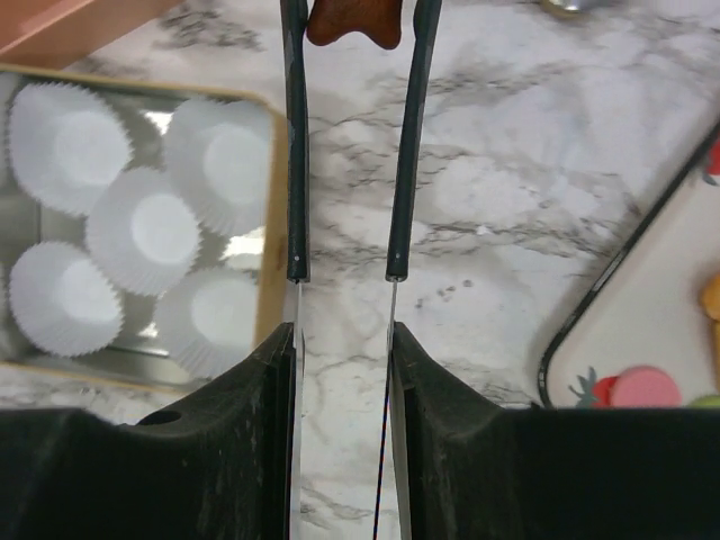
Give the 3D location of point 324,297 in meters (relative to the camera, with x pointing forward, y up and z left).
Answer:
(0.311, -0.017, 0.027)

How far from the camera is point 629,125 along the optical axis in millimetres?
277

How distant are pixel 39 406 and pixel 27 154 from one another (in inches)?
7.68

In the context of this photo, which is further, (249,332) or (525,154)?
(249,332)

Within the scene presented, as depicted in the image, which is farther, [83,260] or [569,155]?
[83,260]

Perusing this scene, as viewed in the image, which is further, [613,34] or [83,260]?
[83,260]

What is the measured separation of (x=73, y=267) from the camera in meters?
0.314

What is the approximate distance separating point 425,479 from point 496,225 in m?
0.242

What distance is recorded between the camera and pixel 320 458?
33.3 cm

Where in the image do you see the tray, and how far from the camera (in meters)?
(664, 281), 0.288 meters

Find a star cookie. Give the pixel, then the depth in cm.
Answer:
(354, 20), 13.7 cm

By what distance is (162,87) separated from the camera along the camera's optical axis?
0.818 ft

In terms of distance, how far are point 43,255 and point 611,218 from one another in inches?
14.97

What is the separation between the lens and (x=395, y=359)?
122mm

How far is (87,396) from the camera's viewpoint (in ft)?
1.111

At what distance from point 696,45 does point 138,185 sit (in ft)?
1.184

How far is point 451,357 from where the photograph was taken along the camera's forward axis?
31.1cm

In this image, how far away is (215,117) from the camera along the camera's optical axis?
10.91 inches

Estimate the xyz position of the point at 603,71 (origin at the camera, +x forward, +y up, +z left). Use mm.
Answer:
(273, 126, -150)
